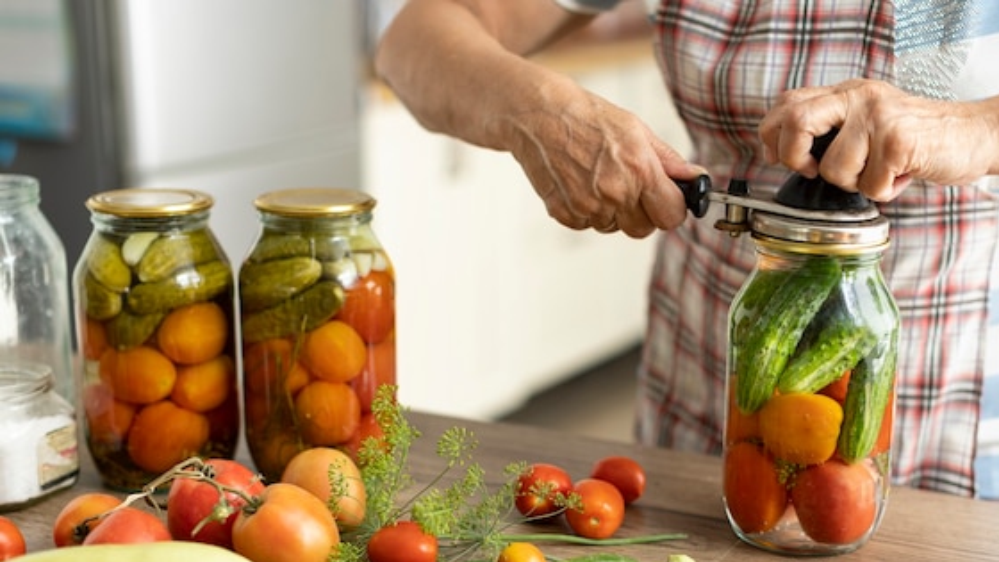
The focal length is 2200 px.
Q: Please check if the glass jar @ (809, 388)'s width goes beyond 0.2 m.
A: No
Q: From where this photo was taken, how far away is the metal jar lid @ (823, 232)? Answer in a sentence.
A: Measured from the camera, the metal jar lid @ (823, 232) is 1.37 m away.
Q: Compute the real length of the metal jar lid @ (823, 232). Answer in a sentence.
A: The longest measurement of the metal jar lid @ (823, 232) is around 0.08 m.
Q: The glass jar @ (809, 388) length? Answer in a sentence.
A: A ruler laid along the glass jar @ (809, 388) would read about 0.21 m.
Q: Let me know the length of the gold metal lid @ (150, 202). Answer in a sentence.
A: Physically, the gold metal lid @ (150, 202) is about 0.09 m in length.
